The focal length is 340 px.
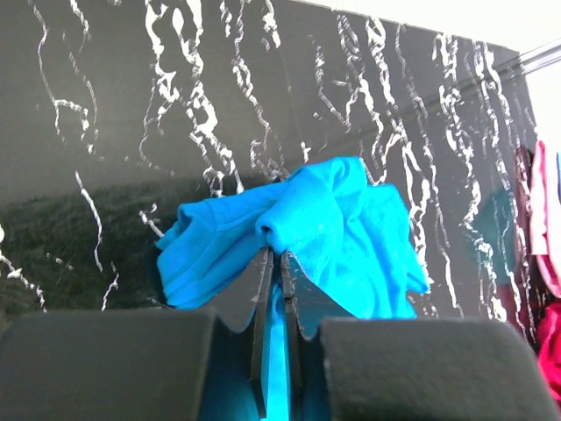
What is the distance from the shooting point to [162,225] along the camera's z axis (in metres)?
0.203

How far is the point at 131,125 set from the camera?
20.0cm

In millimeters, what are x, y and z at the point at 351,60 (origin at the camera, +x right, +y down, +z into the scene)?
(64, -142, 317)

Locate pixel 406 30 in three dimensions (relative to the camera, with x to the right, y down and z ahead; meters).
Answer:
(0.138, -0.204, 0.376)

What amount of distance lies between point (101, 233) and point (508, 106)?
56.7 centimetres

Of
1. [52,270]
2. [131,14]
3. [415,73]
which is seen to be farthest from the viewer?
[415,73]

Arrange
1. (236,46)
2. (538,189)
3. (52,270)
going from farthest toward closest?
(538,189)
(236,46)
(52,270)

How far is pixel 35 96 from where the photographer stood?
17.5cm

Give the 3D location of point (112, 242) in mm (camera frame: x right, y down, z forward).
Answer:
(-93, 16, 187)

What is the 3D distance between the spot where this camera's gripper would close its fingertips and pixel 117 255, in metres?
0.096

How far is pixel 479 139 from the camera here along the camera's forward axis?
0.440 meters

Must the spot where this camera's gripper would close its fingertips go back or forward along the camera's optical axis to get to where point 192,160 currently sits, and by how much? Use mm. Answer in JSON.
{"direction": "forward", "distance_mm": 69}

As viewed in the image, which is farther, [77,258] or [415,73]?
[415,73]

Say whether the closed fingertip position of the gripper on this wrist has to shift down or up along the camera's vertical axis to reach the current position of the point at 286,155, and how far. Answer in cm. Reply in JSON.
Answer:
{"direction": "up", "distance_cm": 6.3}

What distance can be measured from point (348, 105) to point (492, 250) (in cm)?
27.1

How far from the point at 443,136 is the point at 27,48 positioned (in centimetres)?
38.3

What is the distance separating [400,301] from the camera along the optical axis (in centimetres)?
23.8

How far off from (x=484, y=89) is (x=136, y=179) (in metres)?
0.477

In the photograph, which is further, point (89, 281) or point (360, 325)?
point (89, 281)

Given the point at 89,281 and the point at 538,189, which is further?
the point at 538,189

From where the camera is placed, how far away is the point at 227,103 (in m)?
0.238

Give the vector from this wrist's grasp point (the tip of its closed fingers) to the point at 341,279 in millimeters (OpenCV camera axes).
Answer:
(38, 20, 57)

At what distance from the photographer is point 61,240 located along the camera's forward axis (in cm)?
17.4

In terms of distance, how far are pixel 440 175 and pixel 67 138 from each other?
34.9 centimetres

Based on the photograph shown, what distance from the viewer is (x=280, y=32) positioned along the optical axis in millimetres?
273

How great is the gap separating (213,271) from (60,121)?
11.5 centimetres

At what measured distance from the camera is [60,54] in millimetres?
184
